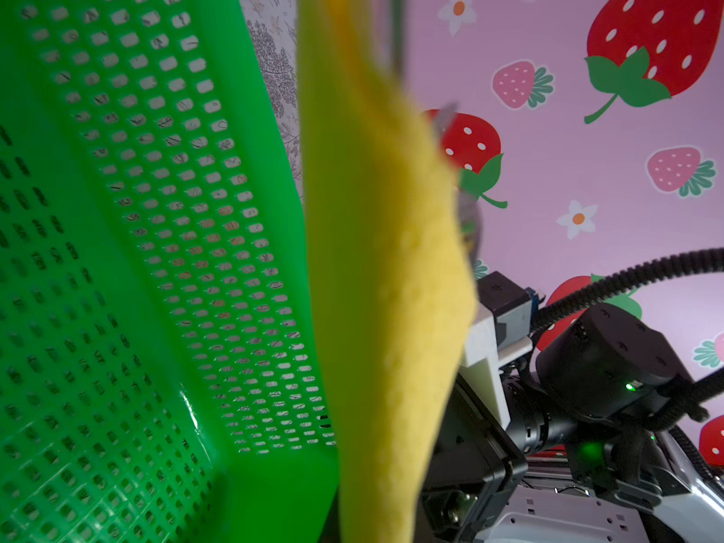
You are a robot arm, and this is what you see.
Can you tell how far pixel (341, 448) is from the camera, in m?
~0.075 metres.
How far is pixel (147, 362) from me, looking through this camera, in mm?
~176 millimetres.
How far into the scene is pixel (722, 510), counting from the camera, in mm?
~239 millimetres.
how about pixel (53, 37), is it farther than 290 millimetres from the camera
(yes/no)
No.
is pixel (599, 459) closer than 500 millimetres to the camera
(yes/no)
Yes.
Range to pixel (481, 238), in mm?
~598 millimetres.
